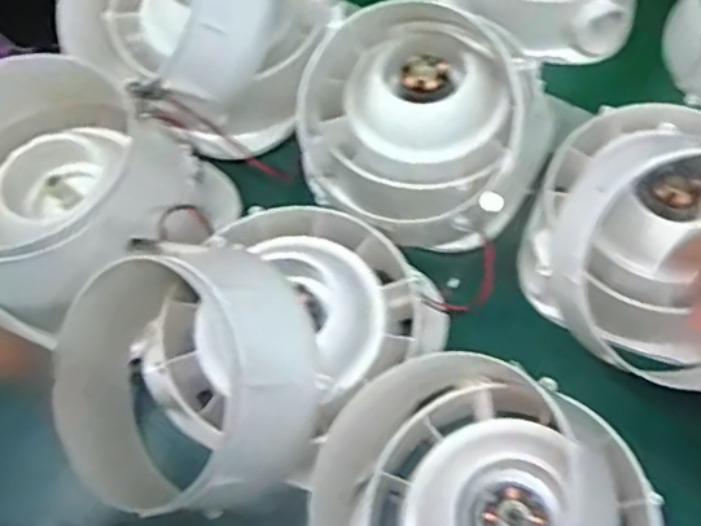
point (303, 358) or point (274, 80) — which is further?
point (274, 80)

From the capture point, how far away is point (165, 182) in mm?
410

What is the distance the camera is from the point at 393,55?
0.413m

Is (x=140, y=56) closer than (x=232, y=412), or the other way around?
(x=232, y=412)

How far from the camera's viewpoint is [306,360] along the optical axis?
0.338 m

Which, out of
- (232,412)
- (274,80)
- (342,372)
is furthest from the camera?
(274,80)

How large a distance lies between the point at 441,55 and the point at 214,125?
14.0cm

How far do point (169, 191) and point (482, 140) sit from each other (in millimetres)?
171

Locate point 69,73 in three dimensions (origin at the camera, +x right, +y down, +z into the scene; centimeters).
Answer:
(-14.7, -10.1, 42.6)

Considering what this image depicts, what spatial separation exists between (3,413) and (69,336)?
47mm

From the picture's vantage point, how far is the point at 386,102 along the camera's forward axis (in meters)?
0.413

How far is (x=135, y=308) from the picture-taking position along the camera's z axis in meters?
0.382

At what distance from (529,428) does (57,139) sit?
11.21 inches

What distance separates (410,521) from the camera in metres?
0.323

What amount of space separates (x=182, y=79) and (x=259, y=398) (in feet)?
0.626

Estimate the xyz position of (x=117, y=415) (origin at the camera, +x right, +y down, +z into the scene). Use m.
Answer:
(-0.115, 0.078, 0.389)

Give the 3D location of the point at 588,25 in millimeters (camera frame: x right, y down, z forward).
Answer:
(157, -155, 471)

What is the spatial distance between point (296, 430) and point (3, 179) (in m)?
0.206

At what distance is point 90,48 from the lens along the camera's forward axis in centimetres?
48.8

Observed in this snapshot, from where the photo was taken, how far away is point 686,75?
456 mm

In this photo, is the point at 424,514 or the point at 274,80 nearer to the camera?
the point at 424,514

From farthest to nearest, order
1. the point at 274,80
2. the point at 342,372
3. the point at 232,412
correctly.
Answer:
1. the point at 274,80
2. the point at 342,372
3. the point at 232,412

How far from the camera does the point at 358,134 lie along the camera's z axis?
42.2cm
